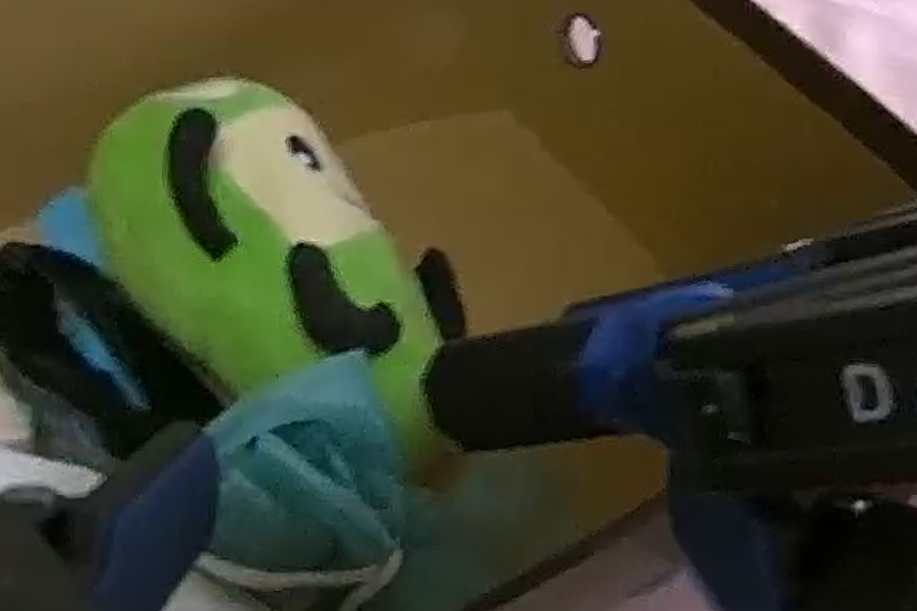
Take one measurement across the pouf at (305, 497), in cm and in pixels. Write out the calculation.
Real span: about 4.8 cm
Opposite edges: (299, 590), (314, 365)
Span in pixels = sqrt((314 - 299)^2 + (590 - 365)^2) = 225 px
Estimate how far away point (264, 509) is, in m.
0.202
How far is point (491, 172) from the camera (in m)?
0.405
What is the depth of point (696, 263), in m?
0.367
